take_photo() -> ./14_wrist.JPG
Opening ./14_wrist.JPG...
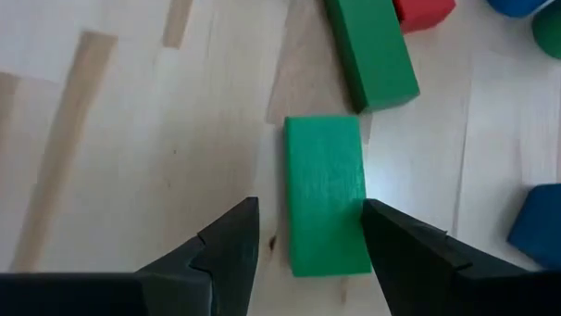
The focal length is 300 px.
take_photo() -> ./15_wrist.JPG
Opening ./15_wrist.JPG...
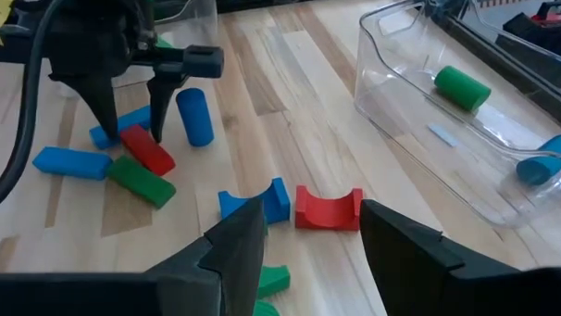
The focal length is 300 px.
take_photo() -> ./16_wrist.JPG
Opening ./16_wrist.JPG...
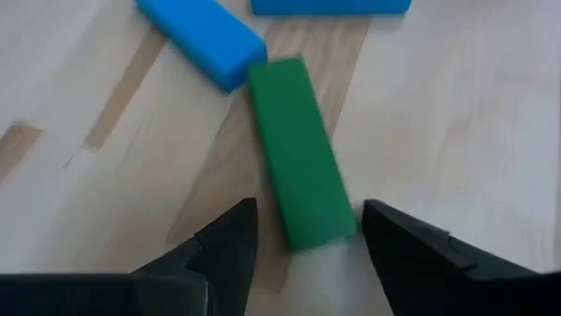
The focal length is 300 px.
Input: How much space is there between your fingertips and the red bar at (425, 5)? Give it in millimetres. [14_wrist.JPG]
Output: 97
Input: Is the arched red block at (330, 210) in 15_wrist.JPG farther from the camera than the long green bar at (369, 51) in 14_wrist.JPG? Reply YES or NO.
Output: YES
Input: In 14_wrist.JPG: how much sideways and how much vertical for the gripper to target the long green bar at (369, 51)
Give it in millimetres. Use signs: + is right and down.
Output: [22, -54]
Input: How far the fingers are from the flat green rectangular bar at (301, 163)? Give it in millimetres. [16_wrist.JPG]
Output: 19
